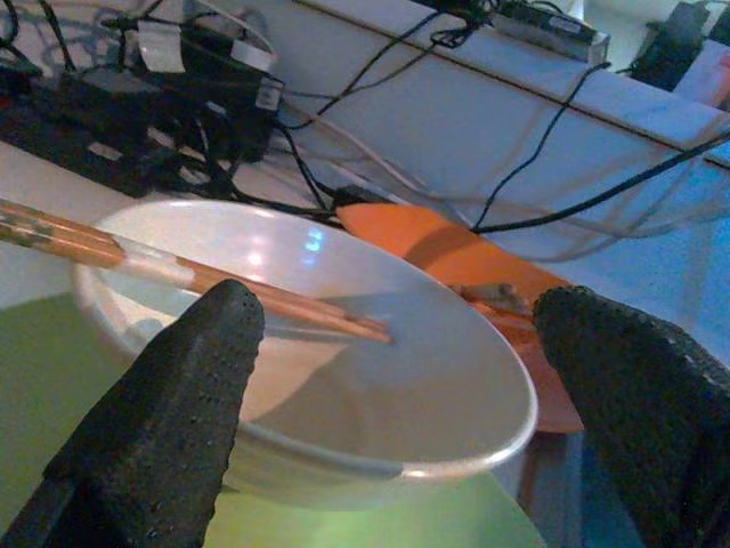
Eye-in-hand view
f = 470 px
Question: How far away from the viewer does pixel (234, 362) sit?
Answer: Roughly 0.086 metres

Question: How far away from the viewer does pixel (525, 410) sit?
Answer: Roughly 0.146 metres

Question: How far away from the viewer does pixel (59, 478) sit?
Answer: Roughly 0.054 metres

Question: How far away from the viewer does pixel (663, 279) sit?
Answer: Roughly 0.450 metres

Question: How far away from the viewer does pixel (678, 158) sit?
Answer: Roughly 0.368 metres

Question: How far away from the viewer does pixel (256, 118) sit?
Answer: Roughly 0.550 metres

